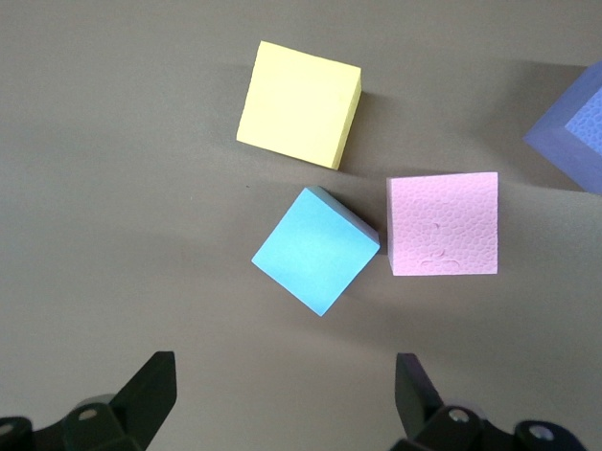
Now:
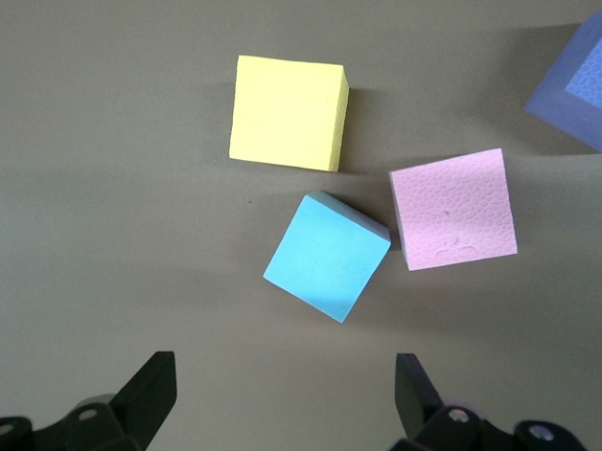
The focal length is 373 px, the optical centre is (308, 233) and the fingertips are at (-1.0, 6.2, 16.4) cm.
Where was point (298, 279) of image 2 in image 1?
[285, 268]
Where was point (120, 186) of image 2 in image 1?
[118, 150]
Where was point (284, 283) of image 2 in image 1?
[271, 270]
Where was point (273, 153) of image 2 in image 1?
[279, 142]
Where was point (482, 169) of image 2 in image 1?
[477, 190]
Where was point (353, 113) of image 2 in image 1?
[361, 116]
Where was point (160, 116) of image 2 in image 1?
[170, 87]
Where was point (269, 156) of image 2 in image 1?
[274, 144]
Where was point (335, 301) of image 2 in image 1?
[318, 294]
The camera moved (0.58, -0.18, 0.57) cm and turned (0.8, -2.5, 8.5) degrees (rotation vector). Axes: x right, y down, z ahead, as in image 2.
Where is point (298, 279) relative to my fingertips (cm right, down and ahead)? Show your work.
Same point in image 1: (285, 268)
Lens distortion: small
Without the rotation = (285, 268) rotated by (-0.8, 2.5, -8.5) degrees = (307, 275)
Parallax in x = 307 − 298 = 9 px, too small to triangulate
Depth by eye ≈ 23.1 cm
Right of the camera = (x − centre x) × depth ÷ focal length = (298 − 308) × 23.1 ÷ 373 = -0.6 cm
Down from the camera = (y − centre y) × depth ÷ focal length = (279 − 233) × 23.1 ÷ 373 = 2.8 cm
Offset = (right, down, depth) − fingertips = (-0.6, 2.8, 23.1) − (-1.0, 6.2, 16.4) = (0.4, -3.4, 6.7) cm
Is that point where the fingertips would close? no
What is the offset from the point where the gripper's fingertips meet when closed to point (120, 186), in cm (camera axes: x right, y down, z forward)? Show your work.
Same point in image 1: (118, 150)
Lens distortion: small
Without the rotation = (118, 150) rotated by (-0.8, 2.5, -8.5) degrees = (129, 184)
Parallax in x = 129 − 120 = 9 px, too small to triangulate
Depth by eye ≈ 30.6 cm
Right of the camera ≈ -15.6 cm
Down from the camera ≈ -4.0 cm
Offset = (right, down, depth) − fingertips = (-15.6, -4.0, 30.6) − (-1.0, 6.2, 16.4) = (-14.6, -10.2, 14.2) cm
Is that point where the fingertips would close? no
